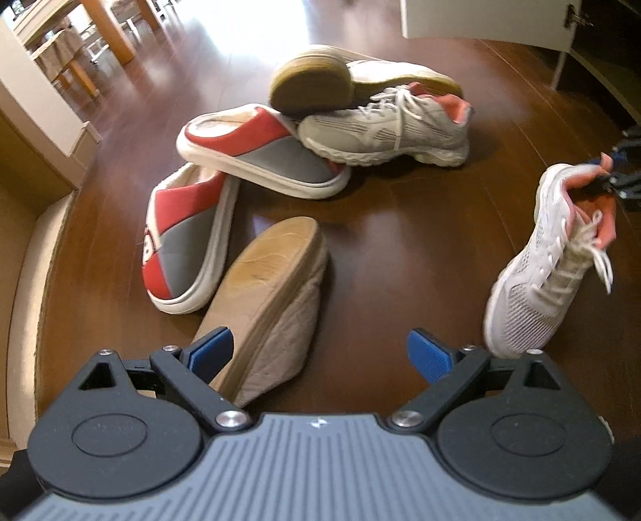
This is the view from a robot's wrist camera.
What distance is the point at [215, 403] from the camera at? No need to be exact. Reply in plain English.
The point at [215, 403] sits 69 mm from the camera.

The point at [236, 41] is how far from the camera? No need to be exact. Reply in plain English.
Judging by eye, the point at [236, 41] is 762 mm from the camera.

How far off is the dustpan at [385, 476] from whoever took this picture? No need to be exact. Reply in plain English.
No dustpan in view, so I can't say.

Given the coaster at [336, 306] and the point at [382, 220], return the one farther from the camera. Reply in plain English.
I can't see the coaster here.

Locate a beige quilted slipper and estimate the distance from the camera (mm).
[265, 305], 292 mm

